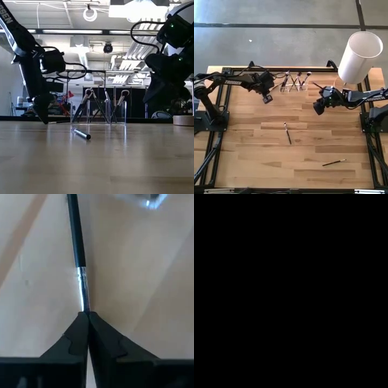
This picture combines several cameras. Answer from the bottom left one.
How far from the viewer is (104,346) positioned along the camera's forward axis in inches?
2.78

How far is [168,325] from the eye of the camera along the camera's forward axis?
0.11 meters

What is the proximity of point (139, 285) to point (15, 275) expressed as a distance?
0.07 m

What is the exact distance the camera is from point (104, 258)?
0.10 meters

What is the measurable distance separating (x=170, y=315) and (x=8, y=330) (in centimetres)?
10.0

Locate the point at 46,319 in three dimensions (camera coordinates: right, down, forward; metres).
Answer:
(-0.032, 0.018, 0.106)

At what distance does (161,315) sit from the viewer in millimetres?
109

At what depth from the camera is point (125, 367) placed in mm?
54

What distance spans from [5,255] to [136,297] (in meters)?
0.08

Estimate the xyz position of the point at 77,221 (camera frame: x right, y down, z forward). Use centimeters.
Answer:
(-1.2, -4.0, 10.2)

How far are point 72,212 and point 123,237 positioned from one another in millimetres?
33

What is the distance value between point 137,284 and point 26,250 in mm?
69

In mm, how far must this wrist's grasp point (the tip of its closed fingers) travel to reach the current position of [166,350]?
49

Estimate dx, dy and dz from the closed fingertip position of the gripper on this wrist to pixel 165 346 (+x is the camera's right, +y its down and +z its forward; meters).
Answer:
(0.045, 0.014, 0.001)

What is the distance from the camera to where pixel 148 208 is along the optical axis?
4.07 inches

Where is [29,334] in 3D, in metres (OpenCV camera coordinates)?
(-0.042, 0.028, 0.106)

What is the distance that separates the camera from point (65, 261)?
0.10m

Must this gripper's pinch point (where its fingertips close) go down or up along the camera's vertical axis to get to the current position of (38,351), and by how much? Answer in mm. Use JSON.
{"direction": "down", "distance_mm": 18}

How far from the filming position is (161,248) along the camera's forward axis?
4.15 inches

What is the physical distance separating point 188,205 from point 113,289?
0.06m

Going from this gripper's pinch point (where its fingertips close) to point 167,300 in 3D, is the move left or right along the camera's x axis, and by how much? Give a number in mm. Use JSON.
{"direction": "right", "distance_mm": 45}

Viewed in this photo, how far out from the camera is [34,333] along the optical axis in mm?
106
